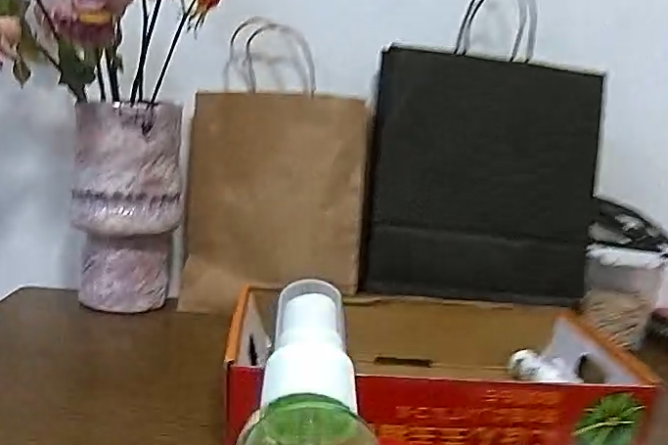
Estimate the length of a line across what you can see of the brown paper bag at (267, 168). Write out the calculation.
Real size ~ 20.9 cm
Edge pixels: (189, 163), (364, 175)
Size in pixels = sqrt((364 - 189)**2 + (175 - 163)**2) = 175 px
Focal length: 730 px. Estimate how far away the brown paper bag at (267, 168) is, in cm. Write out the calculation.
Distance = focal length * real size / size in pixels = 730 * 20.9 / 175 = 87.2 cm
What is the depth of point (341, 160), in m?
0.82
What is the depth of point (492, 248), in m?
0.80
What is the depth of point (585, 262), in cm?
80.1
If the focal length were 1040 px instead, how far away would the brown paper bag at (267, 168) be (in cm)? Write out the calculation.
Distance = focal length * real size / size in pixels = 1040 * 20.9 / 175 = 124.2 cm
